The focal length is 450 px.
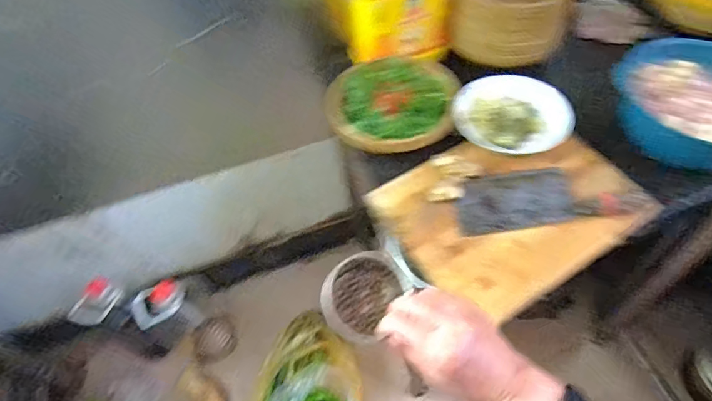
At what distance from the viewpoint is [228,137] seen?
1.192 meters

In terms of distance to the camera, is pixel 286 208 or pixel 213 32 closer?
pixel 213 32

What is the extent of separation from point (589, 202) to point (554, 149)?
0.113 metres

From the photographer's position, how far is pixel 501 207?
2.260 ft

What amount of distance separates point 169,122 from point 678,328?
4.588ft

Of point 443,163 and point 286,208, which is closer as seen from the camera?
point 443,163

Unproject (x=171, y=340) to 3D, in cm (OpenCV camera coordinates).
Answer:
(-47.6, 36.1, 126.0)

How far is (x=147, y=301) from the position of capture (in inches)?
44.42

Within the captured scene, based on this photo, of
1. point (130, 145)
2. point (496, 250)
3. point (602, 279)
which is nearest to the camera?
point (496, 250)

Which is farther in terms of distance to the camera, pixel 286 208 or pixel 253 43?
pixel 286 208

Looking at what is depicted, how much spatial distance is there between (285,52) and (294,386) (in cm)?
82.3

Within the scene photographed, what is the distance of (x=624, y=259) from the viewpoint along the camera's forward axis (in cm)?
118.5

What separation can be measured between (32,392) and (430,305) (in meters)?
1.125

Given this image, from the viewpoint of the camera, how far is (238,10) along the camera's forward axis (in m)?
0.982

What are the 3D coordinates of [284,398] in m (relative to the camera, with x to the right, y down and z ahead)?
(-0.172, 0.487, 1.178)

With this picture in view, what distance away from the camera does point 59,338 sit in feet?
3.766

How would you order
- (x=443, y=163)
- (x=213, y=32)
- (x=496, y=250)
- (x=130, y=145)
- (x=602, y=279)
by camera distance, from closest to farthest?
(x=496, y=250)
(x=443, y=163)
(x=213, y=32)
(x=130, y=145)
(x=602, y=279)

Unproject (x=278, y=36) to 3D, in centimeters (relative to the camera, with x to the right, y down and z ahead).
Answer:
(-17.6, -37.9, 104.2)

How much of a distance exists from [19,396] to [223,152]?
2.240 ft

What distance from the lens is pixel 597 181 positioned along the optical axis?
67.9 centimetres

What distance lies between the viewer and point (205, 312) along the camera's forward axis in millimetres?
1287

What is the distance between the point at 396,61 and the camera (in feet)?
2.790

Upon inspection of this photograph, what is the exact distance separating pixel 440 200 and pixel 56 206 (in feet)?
2.804
